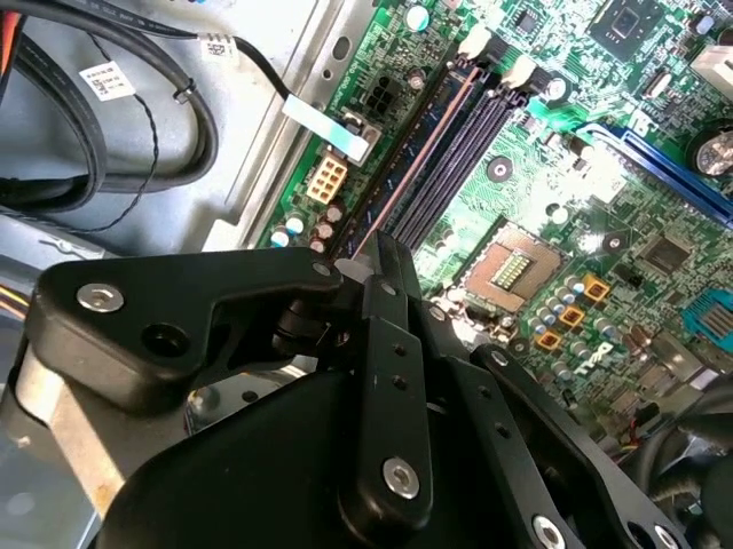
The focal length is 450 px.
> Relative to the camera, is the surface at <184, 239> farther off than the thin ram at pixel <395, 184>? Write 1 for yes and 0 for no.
1
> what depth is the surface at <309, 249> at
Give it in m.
The surface at <309, 249> sits about 0.116 m away.
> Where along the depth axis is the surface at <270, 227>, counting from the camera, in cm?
It's about 21.0 cm away.
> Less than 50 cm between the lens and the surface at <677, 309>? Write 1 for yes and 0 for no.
1
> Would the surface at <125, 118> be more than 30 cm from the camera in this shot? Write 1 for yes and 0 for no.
0
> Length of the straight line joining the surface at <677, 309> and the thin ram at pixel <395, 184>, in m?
About 0.187 m.
